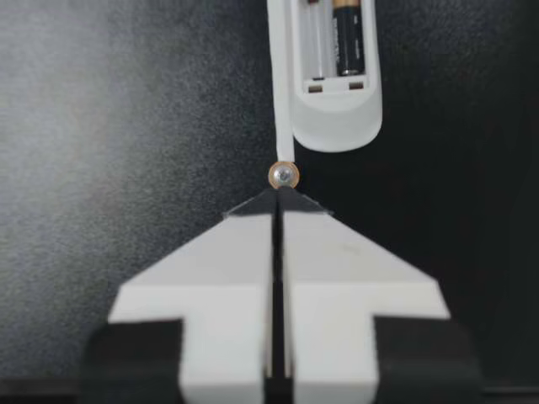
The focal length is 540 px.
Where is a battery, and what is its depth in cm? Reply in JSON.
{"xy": [347, 24], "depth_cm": 26.0}
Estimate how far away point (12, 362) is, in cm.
29.6
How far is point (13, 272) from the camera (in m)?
0.295
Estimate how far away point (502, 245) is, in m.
0.279
